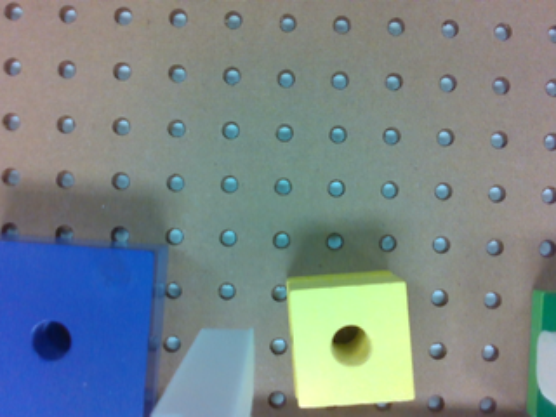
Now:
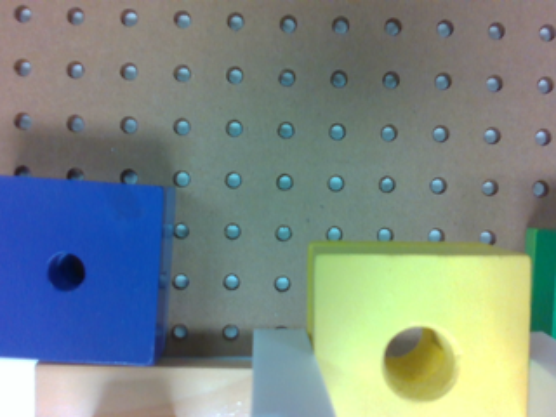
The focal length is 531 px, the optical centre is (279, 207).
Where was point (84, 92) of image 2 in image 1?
[74, 148]
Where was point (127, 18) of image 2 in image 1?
[120, 72]
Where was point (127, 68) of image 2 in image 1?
[120, 122]
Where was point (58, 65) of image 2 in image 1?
[48, 119]
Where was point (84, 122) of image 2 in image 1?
[74, 178]
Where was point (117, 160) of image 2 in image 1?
[108, 217]
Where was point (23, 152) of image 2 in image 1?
[10, 208]
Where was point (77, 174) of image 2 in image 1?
[66, 231]
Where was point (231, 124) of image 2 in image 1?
[227, 179]
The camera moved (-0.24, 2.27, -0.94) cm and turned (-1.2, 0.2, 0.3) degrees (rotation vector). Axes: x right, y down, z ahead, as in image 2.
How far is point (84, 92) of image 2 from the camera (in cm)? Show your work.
In image 1: (74, 148)
Lens distortion: small
With the camera's turn undone = (74, 148) rotated by (1.2, -0.2, -0.3) degrees = (71, 138)
Disparity in y = 138 - 92 = 46 px
Pixels from centre = 138 - 207 = -69 px
Depth = (focal length · move down - pixels from centre · move ahead) / disparity = (531 · 2.27 - (-69) · (-0.94)) / 46 = (1205.37 - 64.86) / 46 = 1140.51 / 46 = 24.8 cm
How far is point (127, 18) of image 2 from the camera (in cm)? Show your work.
In image 1: (120, 72)
Lens distortion: small
With the camera's turn undone = (120, 72) rotated by (1.2, -0.2, -0.3) degrees = (116, 61)
Disparity in y = 61 - 18 = 43 px
Pixels from centre = 61 - 207 = -146 px
Depth = (focal length · move down - pixels from centre · move ahead) / disparity = (531 · 2.27 - (-146) · (-0.94)) / 43 = (1205.37 - 137.24) / 43 = 1068.13 / 43 = 24.8 cm
